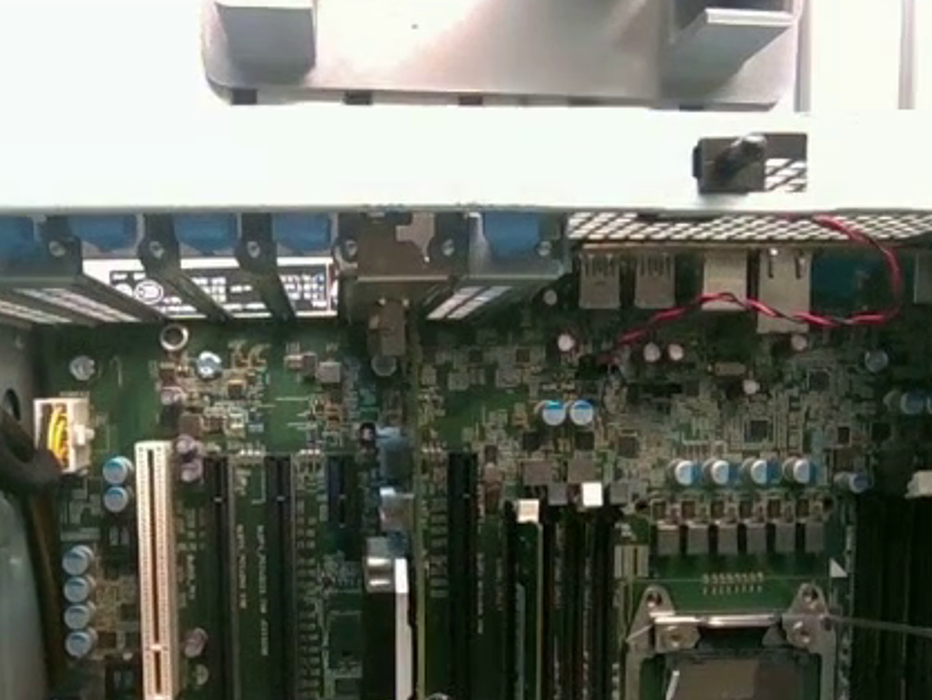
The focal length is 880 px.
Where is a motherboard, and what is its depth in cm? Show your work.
Pixel: (562, 517)
Opposite edges: (63, 547), (857, 547)
Size in pixels = 857 − 63 = 794 px
Real size ≈ 27.5 cm
Distance = focal length × real size ÷ size in pixels = 880 × 27.5 ÷ 794 = 30.5 cm
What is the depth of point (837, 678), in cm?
31.1
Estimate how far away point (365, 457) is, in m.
0.30
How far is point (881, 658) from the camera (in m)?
0.31
